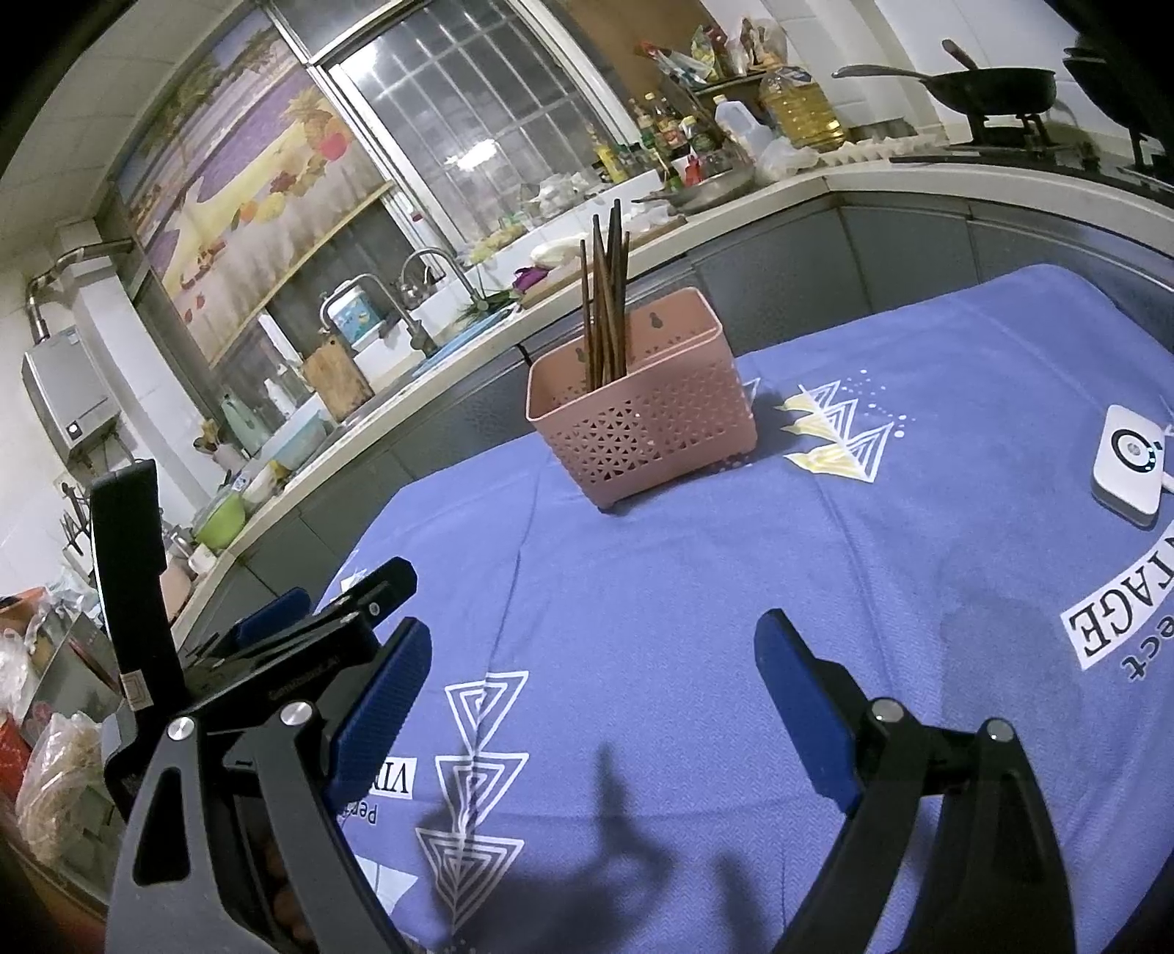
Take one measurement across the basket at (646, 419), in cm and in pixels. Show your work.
Real size ~ 15.8 cm
Edge pixels: (542, 438), (734, 362)
Size in pixels = sqrt((734 - 542)**2 + (438 - 362)**2) = 206 px
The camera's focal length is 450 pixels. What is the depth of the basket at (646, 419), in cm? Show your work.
Depth = focal length * real size / size in pixels = 450 * 15.8 / 206 = 34.5 cm
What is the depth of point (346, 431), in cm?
121.2
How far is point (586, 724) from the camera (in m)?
0.253
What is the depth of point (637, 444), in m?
0.353
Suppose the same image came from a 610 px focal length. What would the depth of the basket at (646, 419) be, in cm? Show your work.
Depth = focal length * real size / size in pixels = 610 * 15.8 / 206 = 46.8 cm
